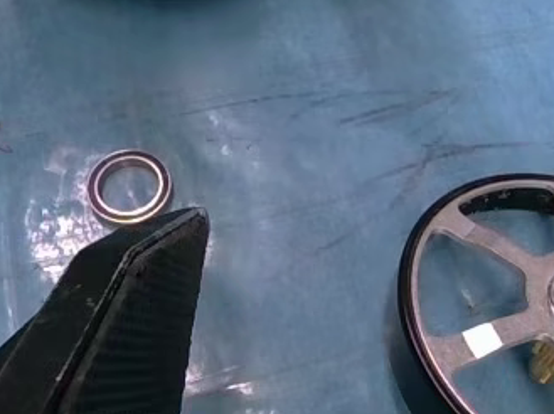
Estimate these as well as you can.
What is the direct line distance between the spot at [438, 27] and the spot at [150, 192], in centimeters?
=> 10.1 cm
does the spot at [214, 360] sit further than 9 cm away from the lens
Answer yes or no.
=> yes
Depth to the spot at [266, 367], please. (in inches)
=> 6.1 in
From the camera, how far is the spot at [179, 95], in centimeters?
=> 18.4 cm
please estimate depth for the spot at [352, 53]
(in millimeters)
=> 193 mm
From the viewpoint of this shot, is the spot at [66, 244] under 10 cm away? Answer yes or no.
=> no
